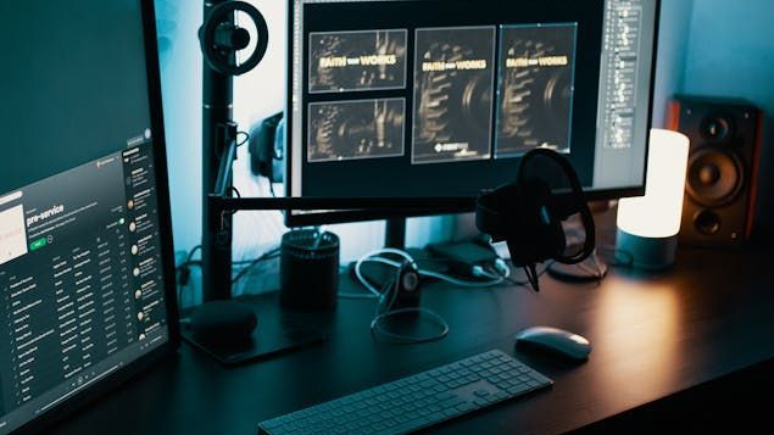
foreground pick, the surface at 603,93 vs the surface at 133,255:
the surface at 133,255
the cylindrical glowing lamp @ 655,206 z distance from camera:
2.46 m
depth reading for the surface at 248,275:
2.41 m
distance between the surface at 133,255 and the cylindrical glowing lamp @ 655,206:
0.89 m
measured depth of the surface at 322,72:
2.21 m
